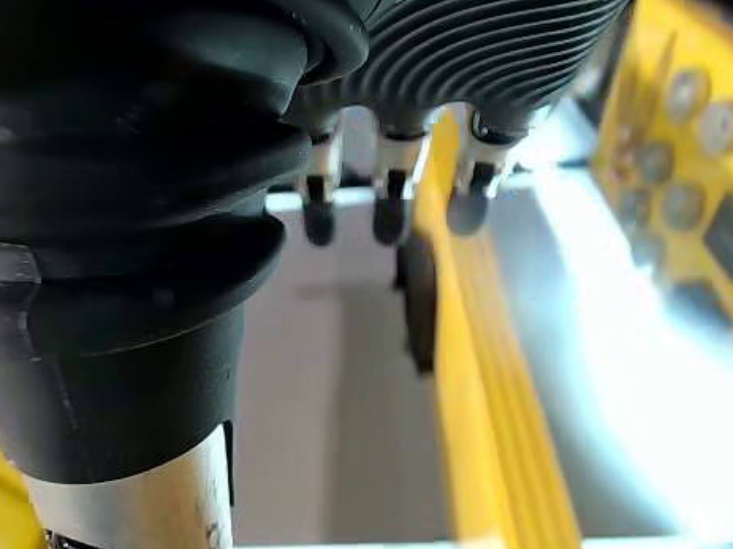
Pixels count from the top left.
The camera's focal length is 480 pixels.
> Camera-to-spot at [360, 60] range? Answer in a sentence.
The spot at [360, 60] appears at a camera distance of 0.077 m.
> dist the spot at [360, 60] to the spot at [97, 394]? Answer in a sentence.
The real-world distance between the spot at [360, 60] and the spot at [97, 394] is approximately 0.066 m.
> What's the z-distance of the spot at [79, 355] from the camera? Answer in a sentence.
The z-distance from the camera to the spot at [79, 355] is 0.063 m.
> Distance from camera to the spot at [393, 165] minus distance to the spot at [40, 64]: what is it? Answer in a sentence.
The offset in depth of the spot at [393, 165] relative to the spot at [40, 64] is 0.123 m.
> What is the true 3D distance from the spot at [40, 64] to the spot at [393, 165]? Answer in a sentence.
The segment joining the spot at [40, 64] and the spot at [393, 165] has a length of 0.131 m.
